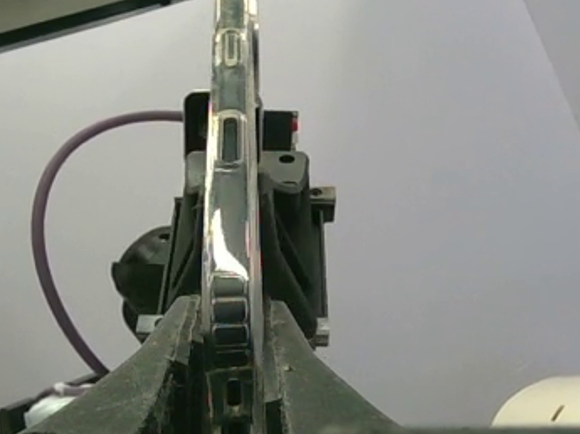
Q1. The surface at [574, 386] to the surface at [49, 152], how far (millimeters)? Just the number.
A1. 722

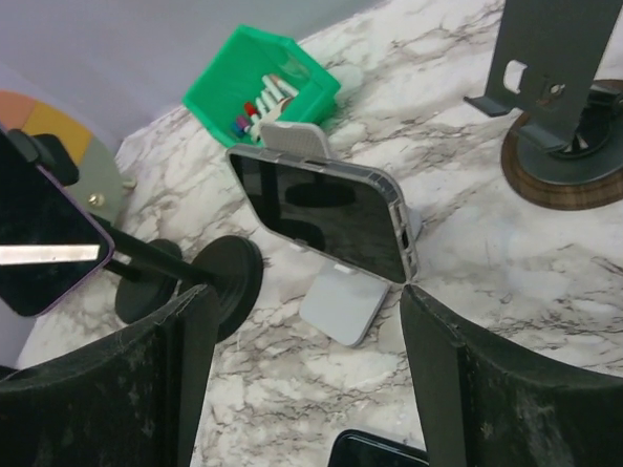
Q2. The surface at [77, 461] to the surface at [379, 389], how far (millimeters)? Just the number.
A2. 224

